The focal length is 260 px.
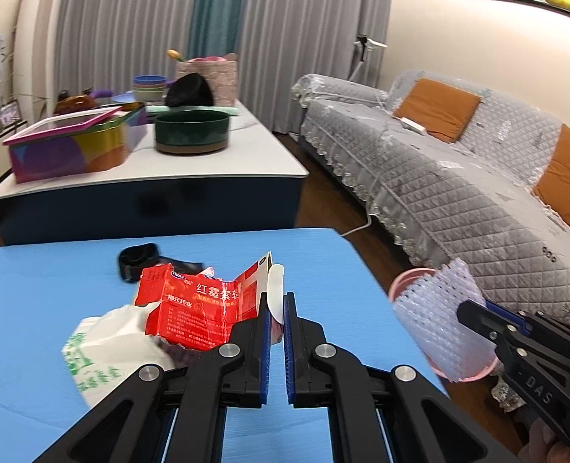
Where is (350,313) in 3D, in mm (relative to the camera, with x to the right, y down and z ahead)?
(82, 103, 306)

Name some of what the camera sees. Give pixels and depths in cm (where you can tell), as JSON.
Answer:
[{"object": "colourful box", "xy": [67, 146], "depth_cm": 27.0}, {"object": "torn red carton", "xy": [198, 305], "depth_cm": 13.8}, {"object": "grey quilted sofa", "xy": [466, 188], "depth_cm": 59.2}, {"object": "dark green bowl", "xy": [191, 131], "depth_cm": 37.1}, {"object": "blue table", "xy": [26, 290]}, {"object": "low white table", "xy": [143, 171], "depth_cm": 32.6}]

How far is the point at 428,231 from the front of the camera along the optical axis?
0.742m

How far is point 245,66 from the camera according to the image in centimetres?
176.9

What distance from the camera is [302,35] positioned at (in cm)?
171.3

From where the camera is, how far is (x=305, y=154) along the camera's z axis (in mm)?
1819

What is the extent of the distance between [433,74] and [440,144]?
0.789 metres

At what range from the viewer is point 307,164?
5.360 feet

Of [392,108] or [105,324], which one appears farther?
[392,108]

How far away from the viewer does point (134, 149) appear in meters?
0.398

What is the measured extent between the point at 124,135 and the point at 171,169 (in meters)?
0.115

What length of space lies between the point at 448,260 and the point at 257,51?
1.994 m

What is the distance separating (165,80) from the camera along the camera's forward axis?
26.83 inches

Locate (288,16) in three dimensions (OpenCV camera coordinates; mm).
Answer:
(40, -1763, 1568)

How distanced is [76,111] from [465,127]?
1.667 m

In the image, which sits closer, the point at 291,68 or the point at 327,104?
the point at 327,104

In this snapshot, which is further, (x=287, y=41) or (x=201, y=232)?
(x=287, y=41)

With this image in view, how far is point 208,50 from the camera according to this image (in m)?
1.552
